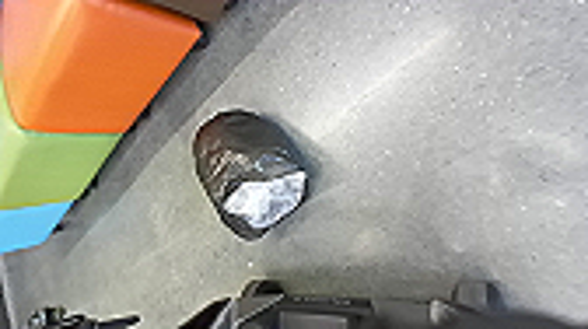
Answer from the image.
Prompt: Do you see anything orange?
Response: Yes, there is a large orange surface in the upper left.

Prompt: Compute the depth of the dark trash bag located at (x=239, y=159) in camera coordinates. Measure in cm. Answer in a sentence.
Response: The camera sees the dark trash bag located at (x=239, y=159) at a depth of 79.1 centimeters.

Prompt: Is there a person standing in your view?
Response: No, I don't see anyone.

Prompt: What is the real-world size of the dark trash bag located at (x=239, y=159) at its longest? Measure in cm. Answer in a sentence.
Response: Lengthwise, the dark trash bag located at (x=239, y=159) comes in at around 33.7 centimeters.

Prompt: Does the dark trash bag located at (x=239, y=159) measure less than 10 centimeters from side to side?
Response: No.

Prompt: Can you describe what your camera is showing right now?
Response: I see a grey, speckled floor with a dark, shiny, rounded bundle lying on it that has a crinkled whitish patch at one end. Orange, green and blue block-like surfaces run along the upper left. Black equipment, probably part of my gripper, shows along the bottom edge.

